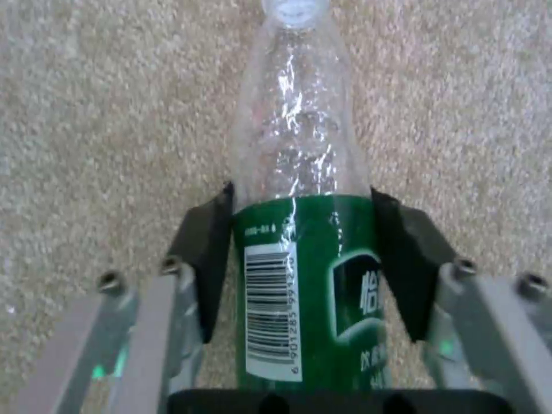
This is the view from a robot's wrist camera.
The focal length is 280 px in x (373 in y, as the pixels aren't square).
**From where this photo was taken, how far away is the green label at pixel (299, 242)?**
Maybe 4 inches.

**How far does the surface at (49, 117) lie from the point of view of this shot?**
Close to 5 inches.

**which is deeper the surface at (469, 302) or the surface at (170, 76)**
The surface at (170, 76) is further.

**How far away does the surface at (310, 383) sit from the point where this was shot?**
Roughly 4 inches from the viewpoint.

